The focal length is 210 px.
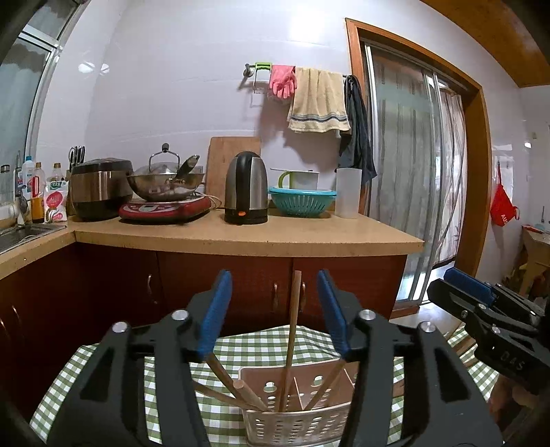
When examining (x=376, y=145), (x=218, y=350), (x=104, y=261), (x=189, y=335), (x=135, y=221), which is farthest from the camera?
(x=376, y=145)

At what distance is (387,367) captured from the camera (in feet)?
0.165

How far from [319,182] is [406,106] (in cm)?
108.4

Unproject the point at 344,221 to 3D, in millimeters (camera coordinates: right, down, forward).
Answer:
(272, -2, 794)

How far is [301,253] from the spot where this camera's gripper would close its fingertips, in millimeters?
390

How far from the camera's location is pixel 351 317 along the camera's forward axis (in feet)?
0.264

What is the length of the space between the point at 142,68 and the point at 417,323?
2.612m

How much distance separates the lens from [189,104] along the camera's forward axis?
3.100ft

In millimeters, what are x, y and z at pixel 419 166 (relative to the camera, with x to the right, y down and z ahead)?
(1132, -430, 1333)

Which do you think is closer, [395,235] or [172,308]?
[172,308]

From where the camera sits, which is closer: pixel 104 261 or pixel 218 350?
pixel 218 350

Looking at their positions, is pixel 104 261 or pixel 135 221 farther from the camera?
pixel 135 221

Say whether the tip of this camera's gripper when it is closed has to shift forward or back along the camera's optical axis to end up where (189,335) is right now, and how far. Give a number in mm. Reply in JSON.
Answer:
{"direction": "back", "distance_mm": 61}

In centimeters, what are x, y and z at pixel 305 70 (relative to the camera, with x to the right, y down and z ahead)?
(15.8, -76.2, 85.7)

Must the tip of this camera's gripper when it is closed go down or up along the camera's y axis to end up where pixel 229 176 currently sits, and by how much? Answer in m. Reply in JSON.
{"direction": "up", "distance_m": 0.177}

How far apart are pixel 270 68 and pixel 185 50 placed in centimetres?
57.2

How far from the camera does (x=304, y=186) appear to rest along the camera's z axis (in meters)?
0.872

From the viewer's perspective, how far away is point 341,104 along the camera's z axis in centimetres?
90.0

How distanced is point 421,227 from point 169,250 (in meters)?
1.689

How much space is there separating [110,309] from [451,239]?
2487mm

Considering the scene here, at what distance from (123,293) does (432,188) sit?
1900 millimetres

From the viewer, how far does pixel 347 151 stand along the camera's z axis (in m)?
0.962

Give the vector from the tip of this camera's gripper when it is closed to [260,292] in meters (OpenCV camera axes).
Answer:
(-0.037, 0.153, 0.417)

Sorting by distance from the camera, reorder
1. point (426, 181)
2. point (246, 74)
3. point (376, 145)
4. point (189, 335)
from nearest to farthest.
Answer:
point (189, 335) < point (246, 74) < point (376, 145) < point (426, 181)

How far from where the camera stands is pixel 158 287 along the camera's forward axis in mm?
530

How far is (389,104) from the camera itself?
4.072 feet

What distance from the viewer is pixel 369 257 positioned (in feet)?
1.784
